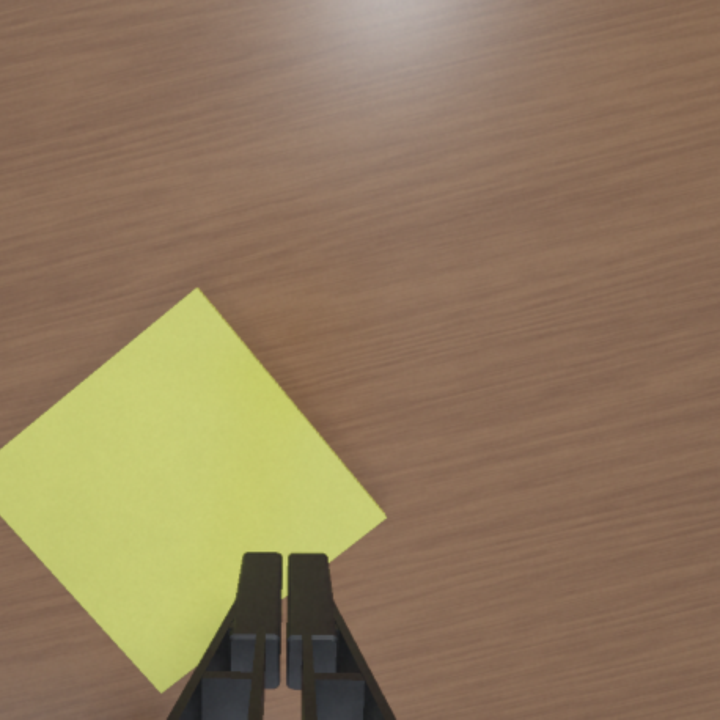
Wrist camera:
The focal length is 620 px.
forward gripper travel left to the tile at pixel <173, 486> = 7 centimeters
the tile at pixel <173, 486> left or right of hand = left
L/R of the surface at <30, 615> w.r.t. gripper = left
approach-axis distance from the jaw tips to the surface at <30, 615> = 7 centimeters
